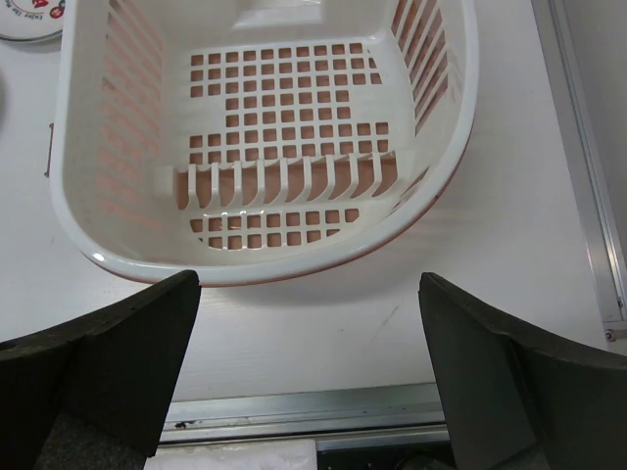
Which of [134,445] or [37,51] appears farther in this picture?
[37,51]

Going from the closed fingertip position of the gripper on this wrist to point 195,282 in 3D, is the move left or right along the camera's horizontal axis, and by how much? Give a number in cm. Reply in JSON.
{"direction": "left", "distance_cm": 4.3}

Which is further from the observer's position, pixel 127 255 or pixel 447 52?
pixel 447 52

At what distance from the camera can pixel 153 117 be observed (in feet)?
1.37

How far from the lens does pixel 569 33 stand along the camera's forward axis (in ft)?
1.63

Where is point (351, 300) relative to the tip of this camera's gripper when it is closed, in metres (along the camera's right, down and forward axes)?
(0.037, 0.055, 0.269)

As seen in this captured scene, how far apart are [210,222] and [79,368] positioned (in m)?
0.36

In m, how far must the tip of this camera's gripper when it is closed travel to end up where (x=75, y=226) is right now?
0.21

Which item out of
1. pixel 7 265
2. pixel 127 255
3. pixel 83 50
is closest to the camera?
pixel 127 255

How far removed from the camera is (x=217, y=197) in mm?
412

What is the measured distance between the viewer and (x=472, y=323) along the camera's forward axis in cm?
9.8

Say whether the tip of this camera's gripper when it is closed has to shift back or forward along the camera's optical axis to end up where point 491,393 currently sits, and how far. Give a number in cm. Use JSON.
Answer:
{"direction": "back", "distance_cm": 6.2}

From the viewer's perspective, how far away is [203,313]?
16.48 inches

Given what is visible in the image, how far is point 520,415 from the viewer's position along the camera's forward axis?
74 millimetres

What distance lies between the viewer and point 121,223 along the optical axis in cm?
33.2

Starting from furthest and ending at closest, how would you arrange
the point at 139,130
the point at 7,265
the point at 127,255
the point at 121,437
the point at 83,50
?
the point at 7,265, the point at 139,130, the point at 83,50, the point at 127,255, the point at 121,437

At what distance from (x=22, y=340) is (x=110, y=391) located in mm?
22

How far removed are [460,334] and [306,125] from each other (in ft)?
1.24

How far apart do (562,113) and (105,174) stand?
514mm

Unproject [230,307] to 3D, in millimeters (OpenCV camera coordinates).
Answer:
(-100, 83, 419)

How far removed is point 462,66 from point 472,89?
0.082ft

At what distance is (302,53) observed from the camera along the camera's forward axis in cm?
47.0

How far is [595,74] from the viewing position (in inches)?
18.90

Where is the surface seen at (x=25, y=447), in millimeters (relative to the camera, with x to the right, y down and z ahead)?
(-52, 38, 67)

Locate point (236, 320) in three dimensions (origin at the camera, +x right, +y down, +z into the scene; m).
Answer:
(-0.093, 0.096, 0.416)

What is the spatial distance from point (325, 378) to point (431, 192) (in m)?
0.24

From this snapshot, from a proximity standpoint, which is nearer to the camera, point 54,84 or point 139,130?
point 139,130
